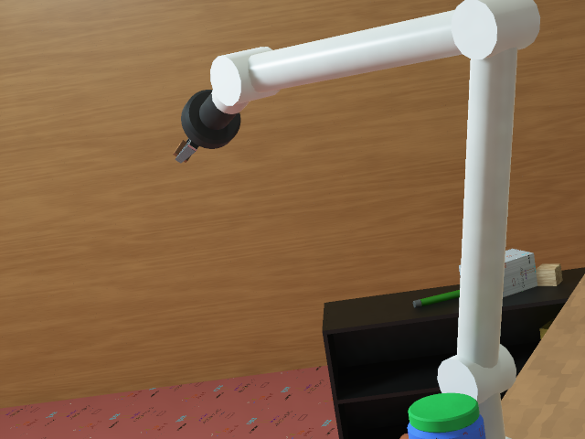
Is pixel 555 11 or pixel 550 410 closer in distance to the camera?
pixel 550 410

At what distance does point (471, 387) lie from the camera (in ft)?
4.358

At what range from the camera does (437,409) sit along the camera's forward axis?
1238 millimetres

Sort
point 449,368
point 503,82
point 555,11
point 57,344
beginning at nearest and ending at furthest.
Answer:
point 503,82
point 449,368
point 555,11
point 57,344

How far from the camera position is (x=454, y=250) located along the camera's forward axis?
4279 millimetres

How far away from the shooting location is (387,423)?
2.611 meters

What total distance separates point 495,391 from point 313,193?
9.605 feet

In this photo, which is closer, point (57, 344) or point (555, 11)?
point (555, 11)

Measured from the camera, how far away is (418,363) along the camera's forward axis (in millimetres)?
2537

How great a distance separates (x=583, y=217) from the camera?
4230 millimetres

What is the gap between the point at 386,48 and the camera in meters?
1.280

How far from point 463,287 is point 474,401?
133 millimetres

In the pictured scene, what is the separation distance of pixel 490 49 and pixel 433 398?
369 millimetres

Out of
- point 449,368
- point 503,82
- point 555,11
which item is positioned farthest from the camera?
point 555,11

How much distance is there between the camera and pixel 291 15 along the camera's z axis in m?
4.122

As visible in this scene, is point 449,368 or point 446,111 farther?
point 446,111

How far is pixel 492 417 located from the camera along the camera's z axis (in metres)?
1.353

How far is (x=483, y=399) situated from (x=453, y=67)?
9.539 feet

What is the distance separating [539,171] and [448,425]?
309.6 centimetres

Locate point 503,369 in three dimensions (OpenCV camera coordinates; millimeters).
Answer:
(236, 169, 1348)

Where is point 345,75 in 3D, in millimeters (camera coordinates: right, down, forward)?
(59, -161, 1347)

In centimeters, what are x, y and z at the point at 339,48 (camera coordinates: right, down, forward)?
(5.2, -18.8, 132.5)

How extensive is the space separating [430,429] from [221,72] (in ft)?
1.645
